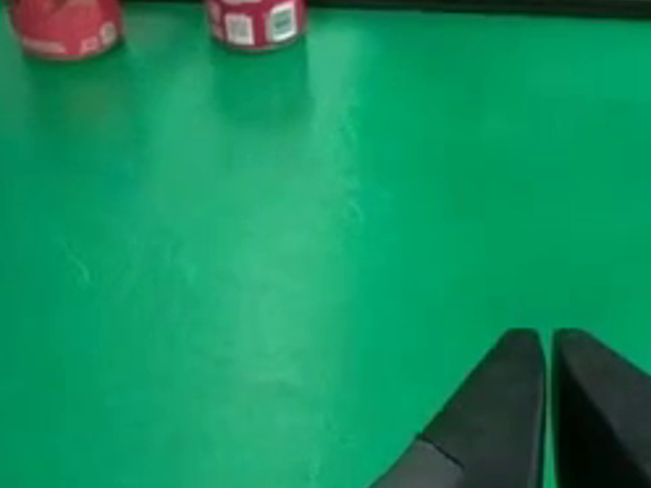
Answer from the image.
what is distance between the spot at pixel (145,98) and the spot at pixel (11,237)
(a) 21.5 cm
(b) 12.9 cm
b

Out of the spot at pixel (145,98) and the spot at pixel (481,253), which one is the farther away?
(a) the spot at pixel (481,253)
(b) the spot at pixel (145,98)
b

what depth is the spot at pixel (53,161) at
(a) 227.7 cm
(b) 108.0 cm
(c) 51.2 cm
c

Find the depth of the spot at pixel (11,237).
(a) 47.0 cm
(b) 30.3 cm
a

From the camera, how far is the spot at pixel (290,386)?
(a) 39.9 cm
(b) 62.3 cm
a

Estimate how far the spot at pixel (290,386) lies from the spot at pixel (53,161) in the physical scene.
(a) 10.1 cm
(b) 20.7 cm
b

